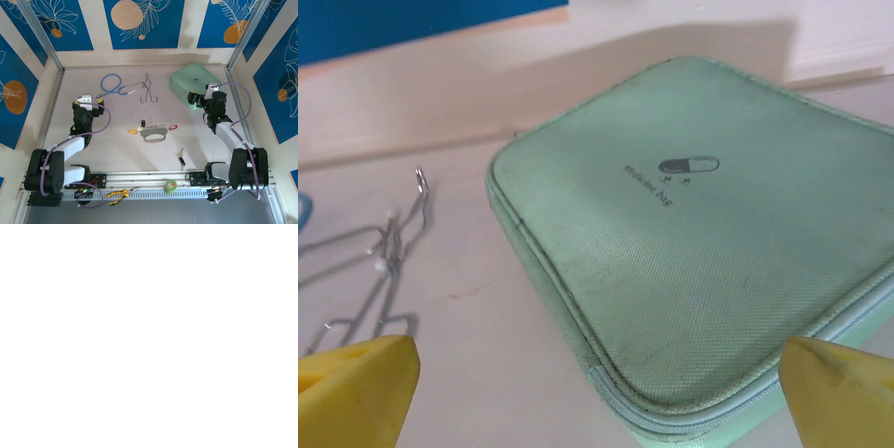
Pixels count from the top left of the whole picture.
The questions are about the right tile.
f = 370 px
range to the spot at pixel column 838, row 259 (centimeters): 18
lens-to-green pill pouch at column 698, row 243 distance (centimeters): 20
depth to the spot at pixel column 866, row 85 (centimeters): 41
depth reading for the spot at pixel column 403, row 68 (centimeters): 46
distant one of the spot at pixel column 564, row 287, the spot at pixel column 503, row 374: spot at pixel column 503, row 374
